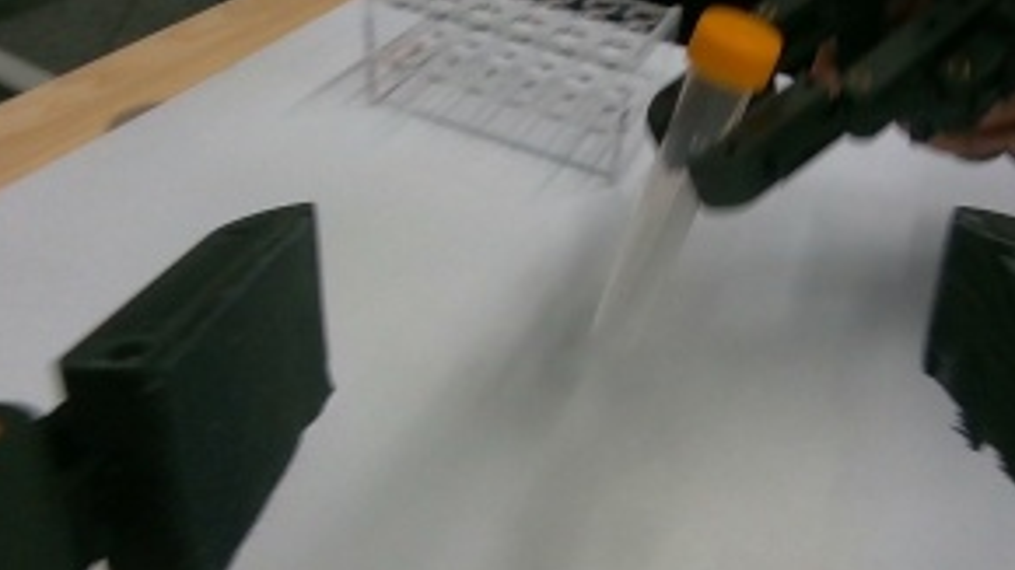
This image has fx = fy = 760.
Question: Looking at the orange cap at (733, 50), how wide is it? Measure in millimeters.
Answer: About 20 millimeters across.

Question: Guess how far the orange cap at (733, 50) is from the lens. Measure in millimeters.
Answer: Estimated at 179 millimeters.

